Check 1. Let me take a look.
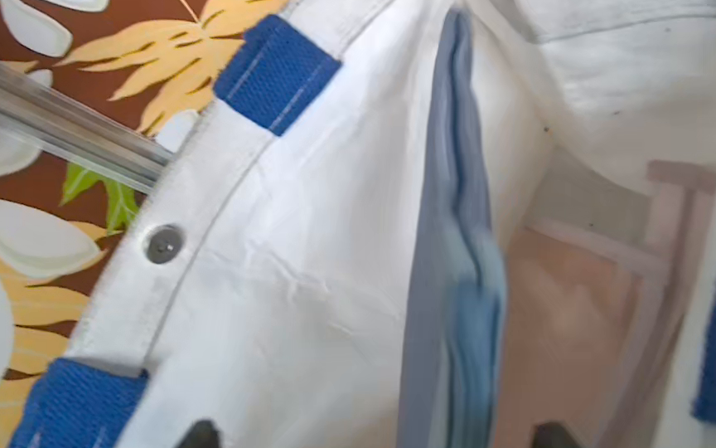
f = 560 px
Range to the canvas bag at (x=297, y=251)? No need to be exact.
27 cm.

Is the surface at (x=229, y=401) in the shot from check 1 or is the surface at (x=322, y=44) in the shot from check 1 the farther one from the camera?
The surface at (x=229, y=401) in the shot from check 1.

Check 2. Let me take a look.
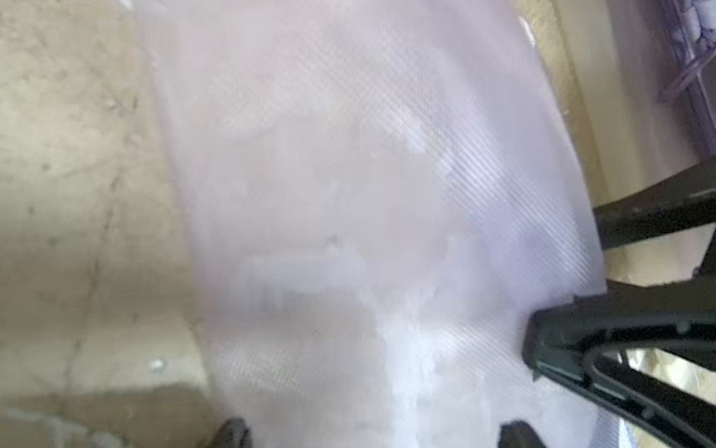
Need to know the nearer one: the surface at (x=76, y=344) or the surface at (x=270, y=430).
The surface at (x=76, y=344).

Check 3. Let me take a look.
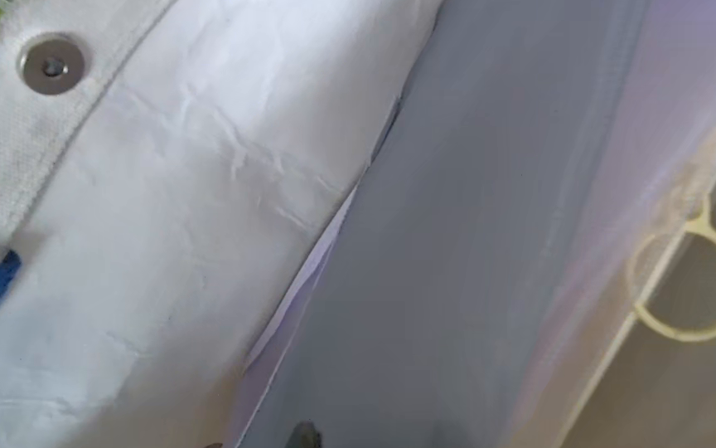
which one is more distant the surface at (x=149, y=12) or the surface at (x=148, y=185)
The surface at (x=148, y=185).

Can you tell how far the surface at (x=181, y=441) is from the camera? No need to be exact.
24 cm.

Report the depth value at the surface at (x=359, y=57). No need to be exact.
19 cm.

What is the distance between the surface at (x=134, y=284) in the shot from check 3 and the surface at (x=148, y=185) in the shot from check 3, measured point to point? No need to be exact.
3 cm.

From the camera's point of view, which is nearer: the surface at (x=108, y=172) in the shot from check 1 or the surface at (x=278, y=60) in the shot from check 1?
The surface at (x=278, y=60) in the shot from check 1.

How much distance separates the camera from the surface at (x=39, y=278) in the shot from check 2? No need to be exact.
9 cm.

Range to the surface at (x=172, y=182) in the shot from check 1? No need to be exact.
22 cm.

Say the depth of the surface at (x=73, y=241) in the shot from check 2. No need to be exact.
9 cm.

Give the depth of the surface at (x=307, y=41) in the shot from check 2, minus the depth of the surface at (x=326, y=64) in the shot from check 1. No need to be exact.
-10 cm.

